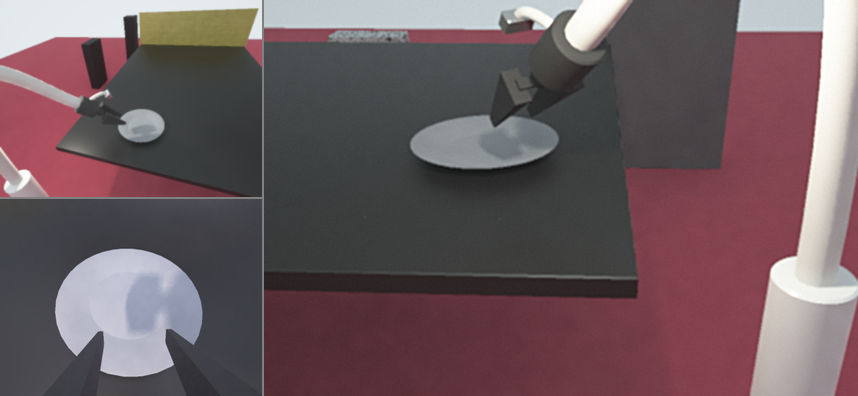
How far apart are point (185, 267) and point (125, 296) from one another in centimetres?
15.4

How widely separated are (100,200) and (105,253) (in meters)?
0.280

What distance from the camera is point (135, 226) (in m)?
0.392

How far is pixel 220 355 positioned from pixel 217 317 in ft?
0.218

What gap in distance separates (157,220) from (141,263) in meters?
0.200

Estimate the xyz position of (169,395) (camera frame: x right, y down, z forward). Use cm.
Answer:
(4.9, 12.7, 18.9)

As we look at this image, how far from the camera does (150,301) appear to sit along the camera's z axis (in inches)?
10.26

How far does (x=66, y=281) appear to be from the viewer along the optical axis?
0.823 feet

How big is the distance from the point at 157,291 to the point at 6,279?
0.976ft

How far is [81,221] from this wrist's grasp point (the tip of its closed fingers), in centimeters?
37.8

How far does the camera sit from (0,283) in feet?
0.863

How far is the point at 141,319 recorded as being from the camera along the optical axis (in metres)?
0.240

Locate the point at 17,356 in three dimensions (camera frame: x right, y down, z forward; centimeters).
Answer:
(-16.3, 8.5, 19.8)

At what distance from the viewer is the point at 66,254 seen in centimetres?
31.7

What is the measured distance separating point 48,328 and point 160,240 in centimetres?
31.9

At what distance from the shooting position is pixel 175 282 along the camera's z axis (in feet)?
0.907

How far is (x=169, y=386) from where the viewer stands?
0.195 metres

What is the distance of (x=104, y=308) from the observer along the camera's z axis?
246 millimetres

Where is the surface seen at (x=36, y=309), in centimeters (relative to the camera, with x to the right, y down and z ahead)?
(-16.4, 2.0, 24.0)
